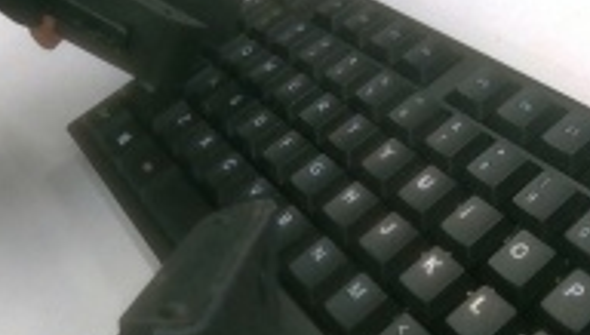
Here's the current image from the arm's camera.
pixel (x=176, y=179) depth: 9 in
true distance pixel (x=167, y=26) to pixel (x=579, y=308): 5 in
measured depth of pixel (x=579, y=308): 6 in
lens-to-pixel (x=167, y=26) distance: 8 in
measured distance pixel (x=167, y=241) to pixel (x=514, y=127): 5 in
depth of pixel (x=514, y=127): 8 in
